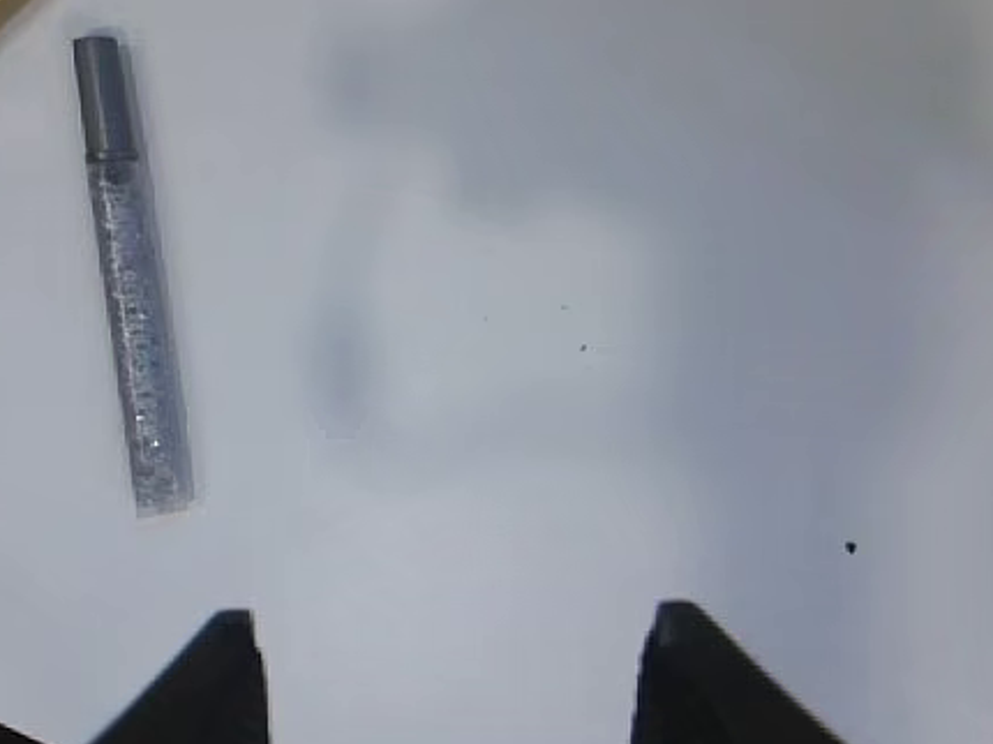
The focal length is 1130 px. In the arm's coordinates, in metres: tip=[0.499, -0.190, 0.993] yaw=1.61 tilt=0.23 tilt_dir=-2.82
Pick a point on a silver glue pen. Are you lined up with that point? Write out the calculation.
Silver glue pen: at (130, 273)
Going straight down, the gripper lands at: (477, 343)
Gap right in the picture ≈ -0.094 m
Gap up in the picture ≈ 0.020 m
Picture right, in the arm's axes = (cos(yaw), sin(yaw)) = (cos(1.61), sin(1.61)) = (-0.039, 0.999)
Picture up, in the arm's axes = (-sin(yaw), cos(yaw)) = (-0.999, -0.039)
Move = gap right · picture right + gap up · picture up = -0.094 · (-0.039, 0.999) + 0.020 · (-0.999, -0.039) = (-0.016, -0.095) m
Target = tip + move = (0.499, -0.190) + (-0.016, -0.095) = (0.483, -0.285) m
Length of the move = √((-0.016)² + (-0.095)²) = 0.096 m
Lined up (within 0.02 m)? 0.096 ≥ 0.02, so no
